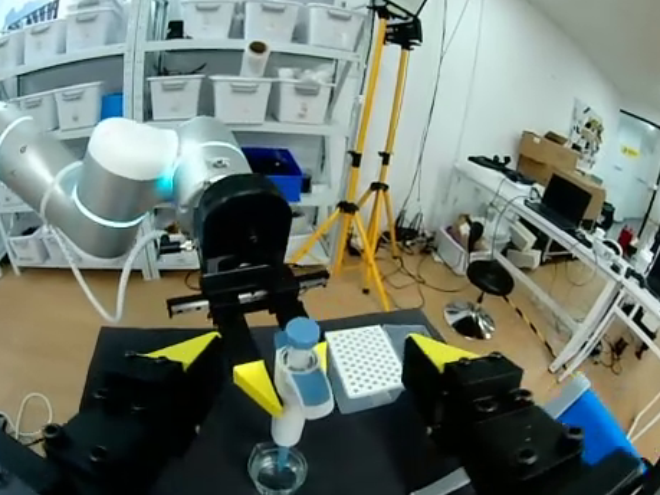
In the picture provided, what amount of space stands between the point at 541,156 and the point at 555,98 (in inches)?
38.20

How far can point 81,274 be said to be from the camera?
151.8 centimetres

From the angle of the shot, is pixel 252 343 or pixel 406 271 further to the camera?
pixel 406 271

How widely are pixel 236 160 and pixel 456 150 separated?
2.585m

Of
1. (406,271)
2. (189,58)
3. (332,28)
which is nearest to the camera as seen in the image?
(332,28)

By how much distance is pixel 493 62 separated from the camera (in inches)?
81.78

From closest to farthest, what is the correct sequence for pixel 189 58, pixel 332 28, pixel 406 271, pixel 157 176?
pixel 157 176 → pixel 332 28 → pixel 189 58 → pixel 406 271

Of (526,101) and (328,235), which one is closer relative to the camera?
(328,235)

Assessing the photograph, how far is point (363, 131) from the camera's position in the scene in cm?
147.7

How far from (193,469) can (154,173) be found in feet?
1.262

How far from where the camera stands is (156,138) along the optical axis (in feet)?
0.921

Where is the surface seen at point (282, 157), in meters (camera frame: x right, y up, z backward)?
(-0.308, 0.586, -1.905)

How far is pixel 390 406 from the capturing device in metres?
0.446

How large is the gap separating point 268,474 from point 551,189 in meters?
2.164

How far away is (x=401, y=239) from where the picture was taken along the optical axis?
257.0 centimetres

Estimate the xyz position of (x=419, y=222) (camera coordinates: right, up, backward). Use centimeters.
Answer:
(81.0, 22.3, -266.8)

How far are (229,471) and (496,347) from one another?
1.769m

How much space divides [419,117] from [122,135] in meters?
2.314

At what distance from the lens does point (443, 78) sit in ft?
6.743

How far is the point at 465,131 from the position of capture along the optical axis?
93.26 inches

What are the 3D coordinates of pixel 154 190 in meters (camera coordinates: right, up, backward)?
(-0.194, 0.061, -0.291)

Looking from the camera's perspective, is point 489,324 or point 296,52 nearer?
point 296,52

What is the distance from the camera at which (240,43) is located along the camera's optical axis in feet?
3.771
